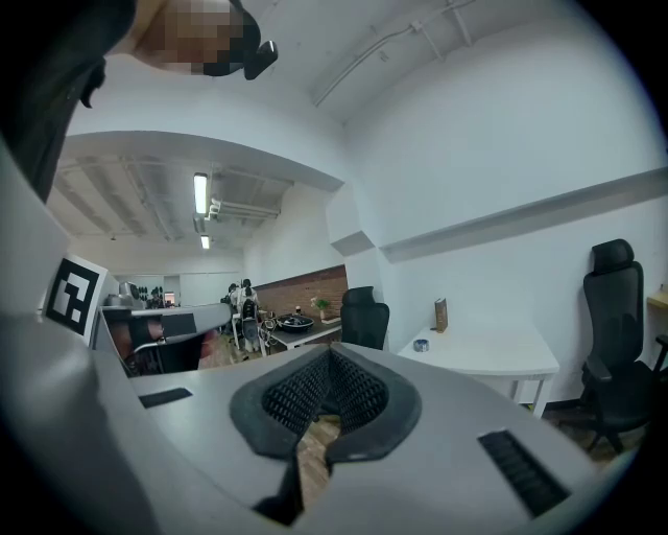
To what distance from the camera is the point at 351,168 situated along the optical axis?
145.9 centimetres

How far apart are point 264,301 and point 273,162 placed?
3788mm

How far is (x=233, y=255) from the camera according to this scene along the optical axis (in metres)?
5.196

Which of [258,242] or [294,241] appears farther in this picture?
[258,242]

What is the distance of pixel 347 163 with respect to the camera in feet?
4.718

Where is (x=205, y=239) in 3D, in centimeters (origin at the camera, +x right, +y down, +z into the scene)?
(-353.7, -67.6, 364.4)

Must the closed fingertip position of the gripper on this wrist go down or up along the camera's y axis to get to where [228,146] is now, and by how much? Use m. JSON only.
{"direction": "up", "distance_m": 0.813}

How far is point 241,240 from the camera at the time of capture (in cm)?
475.3

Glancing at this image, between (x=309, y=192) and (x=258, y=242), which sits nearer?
(x=309, y=192)

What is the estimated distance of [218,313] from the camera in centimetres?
13.9

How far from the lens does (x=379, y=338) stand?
110.4cm

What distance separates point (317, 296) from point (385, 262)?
122.1 centimetres

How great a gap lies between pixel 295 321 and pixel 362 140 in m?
2.040

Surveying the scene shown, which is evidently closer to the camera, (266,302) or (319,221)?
(319,221)

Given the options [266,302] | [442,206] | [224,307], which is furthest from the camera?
[266,302]

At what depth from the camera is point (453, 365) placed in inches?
21.62

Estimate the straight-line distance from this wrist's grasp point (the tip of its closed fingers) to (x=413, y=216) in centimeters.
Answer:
121.3

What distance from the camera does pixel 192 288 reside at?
4.158 metres

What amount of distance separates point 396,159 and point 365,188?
379 millimetres

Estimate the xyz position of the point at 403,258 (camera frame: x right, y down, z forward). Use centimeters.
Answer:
(61.5, -4.9, 130.2)

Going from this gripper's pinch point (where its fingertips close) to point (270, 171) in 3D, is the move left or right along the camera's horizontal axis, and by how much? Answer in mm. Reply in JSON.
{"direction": "left", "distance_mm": 482}

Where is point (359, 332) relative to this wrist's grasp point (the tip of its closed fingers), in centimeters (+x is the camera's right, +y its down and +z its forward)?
(23.1, 52.1, 113.9)

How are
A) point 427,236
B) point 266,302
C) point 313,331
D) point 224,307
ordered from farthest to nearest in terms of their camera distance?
point 266,302 → point 313,331 → point 427,236 → point 224,307

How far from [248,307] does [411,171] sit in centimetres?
322.9

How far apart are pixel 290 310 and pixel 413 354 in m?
2.498

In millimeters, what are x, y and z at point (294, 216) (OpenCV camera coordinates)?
(-623, -778, 2489)

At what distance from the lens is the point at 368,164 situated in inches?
53.09
